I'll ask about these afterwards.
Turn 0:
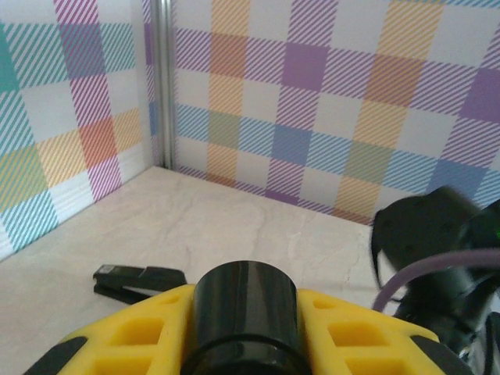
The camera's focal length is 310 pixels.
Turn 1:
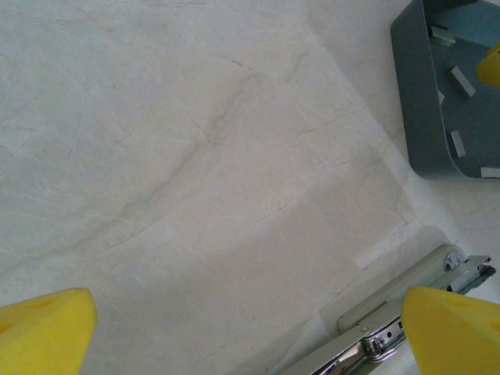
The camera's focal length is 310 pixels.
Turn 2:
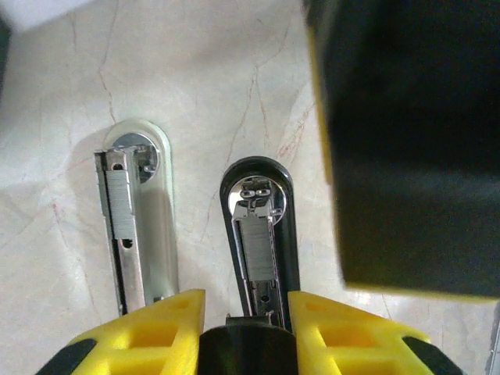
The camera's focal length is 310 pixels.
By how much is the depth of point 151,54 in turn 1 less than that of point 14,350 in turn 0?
16.6 cm
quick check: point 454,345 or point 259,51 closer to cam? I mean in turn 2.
Point 259,51
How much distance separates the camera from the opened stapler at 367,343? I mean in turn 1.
20.7 cm
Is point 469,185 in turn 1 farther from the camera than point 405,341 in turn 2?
Yep
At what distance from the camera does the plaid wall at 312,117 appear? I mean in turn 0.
68.1 cm
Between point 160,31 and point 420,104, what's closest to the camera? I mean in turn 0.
Point 420,104
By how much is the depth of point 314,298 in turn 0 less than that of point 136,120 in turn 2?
8.9 cm
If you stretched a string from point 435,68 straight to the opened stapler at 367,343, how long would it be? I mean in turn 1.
28.7 cm
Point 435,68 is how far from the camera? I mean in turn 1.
32.3 cm
